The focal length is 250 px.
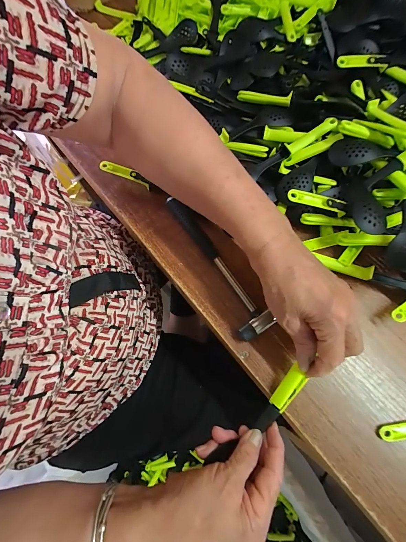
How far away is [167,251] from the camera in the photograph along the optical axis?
329 mm

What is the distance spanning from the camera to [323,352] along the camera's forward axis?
223 mm

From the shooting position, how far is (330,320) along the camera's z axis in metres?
0.207

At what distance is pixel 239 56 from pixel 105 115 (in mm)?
261

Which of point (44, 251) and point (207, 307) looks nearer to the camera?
point (44, 251)

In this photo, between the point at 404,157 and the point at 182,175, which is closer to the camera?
the point at 182,175

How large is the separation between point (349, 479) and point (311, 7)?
639 mm

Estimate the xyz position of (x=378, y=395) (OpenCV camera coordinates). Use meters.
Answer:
(0.194, 0.138, 0.276)

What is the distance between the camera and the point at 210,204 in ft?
0.796

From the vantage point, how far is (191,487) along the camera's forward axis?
0.217 meters

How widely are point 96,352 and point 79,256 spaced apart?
10.9 cm

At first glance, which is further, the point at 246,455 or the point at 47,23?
the point at 246,455

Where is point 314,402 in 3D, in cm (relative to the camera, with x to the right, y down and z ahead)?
(12.2, 14.4, 27.4)

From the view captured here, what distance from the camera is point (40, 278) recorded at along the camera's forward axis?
0.202 meters

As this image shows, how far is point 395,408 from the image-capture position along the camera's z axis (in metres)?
0.271

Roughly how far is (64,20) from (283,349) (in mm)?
350

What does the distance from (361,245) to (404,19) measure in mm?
350

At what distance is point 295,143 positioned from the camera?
347 mm

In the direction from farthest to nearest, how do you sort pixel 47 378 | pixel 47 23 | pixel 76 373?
pixel 76 373
pixel 47 378
pixel 47 23

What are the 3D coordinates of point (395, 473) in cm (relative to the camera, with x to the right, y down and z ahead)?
(19.6, 20.7, 25.4)

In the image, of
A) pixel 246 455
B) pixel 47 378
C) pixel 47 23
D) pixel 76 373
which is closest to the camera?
pixel 47 23

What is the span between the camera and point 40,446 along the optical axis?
297 mm

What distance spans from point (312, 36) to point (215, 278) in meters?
0.412
